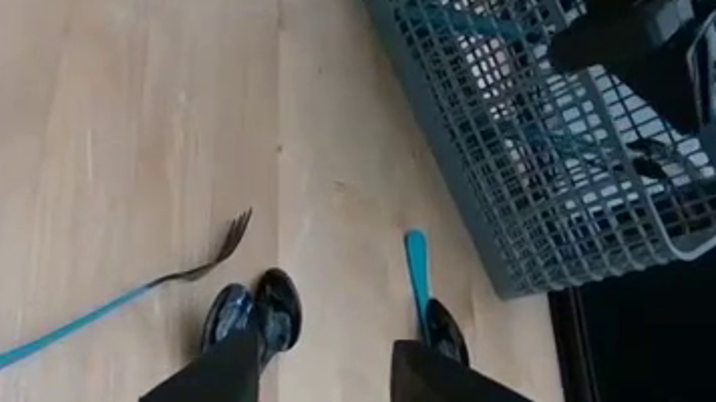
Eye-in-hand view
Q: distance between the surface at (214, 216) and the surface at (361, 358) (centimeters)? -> Around 12.5 cm, point to point.
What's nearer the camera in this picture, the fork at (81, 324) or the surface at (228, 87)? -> The fork at (81, 324) is closer.
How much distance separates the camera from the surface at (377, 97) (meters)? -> Looks like 0.501 m.
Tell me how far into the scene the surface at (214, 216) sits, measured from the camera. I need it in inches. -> Around 13.6 in.
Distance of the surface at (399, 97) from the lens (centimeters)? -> Approximately 52.4 cm.
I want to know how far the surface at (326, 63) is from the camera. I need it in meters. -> Estimated at 0.471 m.
